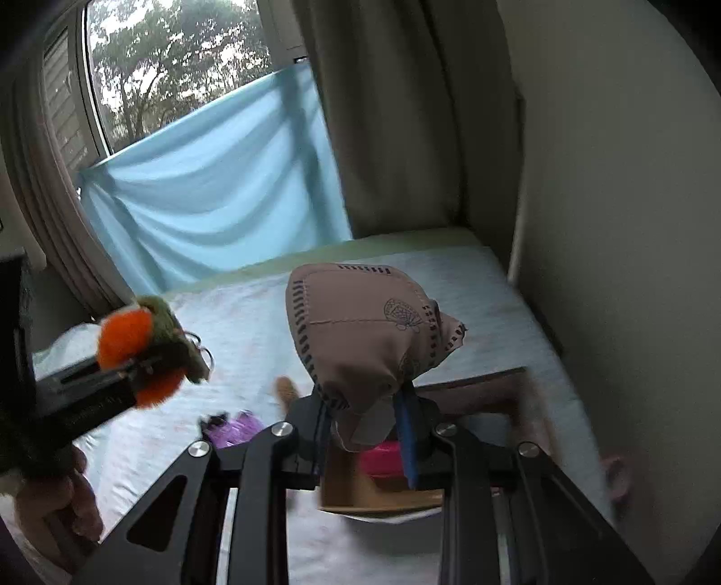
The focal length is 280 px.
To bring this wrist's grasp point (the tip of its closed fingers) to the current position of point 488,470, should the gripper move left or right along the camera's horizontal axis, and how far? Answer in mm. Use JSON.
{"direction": "right", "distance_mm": 32}

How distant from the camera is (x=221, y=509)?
0.182ft

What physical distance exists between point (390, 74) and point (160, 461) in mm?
1075

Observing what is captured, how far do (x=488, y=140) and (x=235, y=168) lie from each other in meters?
0.863

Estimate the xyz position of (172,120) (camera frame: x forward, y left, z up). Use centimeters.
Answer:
(67.7, 72.2, 70.9)

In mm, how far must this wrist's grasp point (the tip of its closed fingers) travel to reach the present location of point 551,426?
308

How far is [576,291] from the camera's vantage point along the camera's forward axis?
538mm

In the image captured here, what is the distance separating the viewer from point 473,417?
350mm

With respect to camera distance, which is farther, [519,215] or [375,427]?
[519,215]

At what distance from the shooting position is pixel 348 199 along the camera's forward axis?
0.818 m

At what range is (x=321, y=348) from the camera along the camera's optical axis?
0.298ft

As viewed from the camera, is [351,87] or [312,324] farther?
[351,87]

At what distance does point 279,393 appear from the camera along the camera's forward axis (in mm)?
481

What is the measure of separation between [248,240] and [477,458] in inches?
46.05

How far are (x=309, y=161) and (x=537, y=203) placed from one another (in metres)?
0.768

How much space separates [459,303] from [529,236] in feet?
1.264

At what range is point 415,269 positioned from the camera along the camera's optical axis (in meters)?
0.699

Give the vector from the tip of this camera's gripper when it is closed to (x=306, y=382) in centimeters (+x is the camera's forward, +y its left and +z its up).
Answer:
(40.5, 11.4, -11.4)

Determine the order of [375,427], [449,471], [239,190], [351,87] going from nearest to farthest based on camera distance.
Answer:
[449,471] < [375,427] < [351,87] < [239,190]

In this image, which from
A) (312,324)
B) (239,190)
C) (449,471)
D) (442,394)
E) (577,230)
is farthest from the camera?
(239,190)

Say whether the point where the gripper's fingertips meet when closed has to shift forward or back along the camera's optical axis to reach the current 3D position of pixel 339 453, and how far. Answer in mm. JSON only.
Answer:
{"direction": "forward", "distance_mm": 242}

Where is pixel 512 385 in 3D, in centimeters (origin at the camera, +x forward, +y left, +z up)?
(36.9, -22.9, -12.0)

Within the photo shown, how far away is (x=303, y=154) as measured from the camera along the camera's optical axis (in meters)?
0.864

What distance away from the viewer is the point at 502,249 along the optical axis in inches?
33.38

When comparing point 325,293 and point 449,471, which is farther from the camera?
point 325,293

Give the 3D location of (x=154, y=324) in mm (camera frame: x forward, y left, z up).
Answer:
(132, 125, -10)

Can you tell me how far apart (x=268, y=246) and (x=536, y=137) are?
1.049 meters
